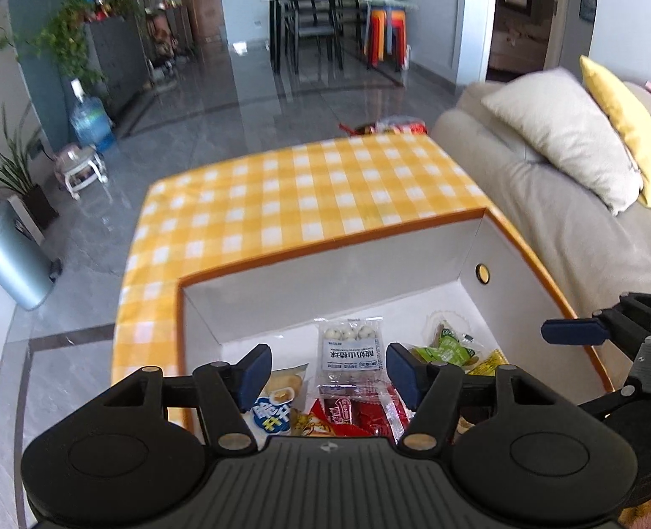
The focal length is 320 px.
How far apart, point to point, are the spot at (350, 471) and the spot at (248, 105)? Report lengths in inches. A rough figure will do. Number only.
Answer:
87
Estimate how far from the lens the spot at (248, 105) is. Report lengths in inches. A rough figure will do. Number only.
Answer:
74
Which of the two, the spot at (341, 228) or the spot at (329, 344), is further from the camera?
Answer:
spot at (341, 228)
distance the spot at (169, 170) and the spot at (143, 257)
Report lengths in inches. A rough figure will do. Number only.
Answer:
46
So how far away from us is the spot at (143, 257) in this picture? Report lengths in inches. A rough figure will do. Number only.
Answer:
16
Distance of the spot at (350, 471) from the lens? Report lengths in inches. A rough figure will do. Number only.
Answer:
2
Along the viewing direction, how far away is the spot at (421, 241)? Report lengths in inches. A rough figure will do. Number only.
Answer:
11
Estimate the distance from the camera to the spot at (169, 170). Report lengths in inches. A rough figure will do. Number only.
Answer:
54
